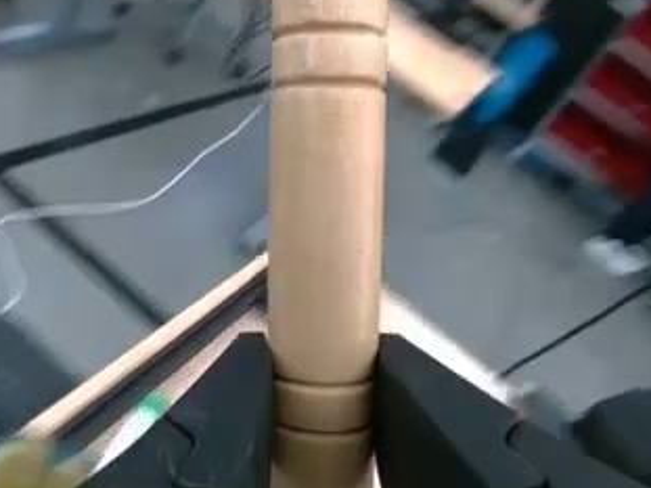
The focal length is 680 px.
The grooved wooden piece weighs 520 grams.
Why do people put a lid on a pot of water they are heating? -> A lid traps heat, so the water boils sooner.
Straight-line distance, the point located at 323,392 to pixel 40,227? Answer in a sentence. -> It's about 1.93 meters.
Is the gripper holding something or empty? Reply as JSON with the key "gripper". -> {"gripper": "holding something"}
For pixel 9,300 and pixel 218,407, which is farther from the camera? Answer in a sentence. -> Pixel 9,300 is more distant.
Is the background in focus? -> No, the background is quite blurry.
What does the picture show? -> A light wooden rod with carved grooves is held upright between two dark gripper fingers, with a blurry workspace and grey floor behind it.
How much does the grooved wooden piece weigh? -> It weighs 520 grams.
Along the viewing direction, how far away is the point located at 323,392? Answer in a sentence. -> It's roughly 0.09 meters from the lens.
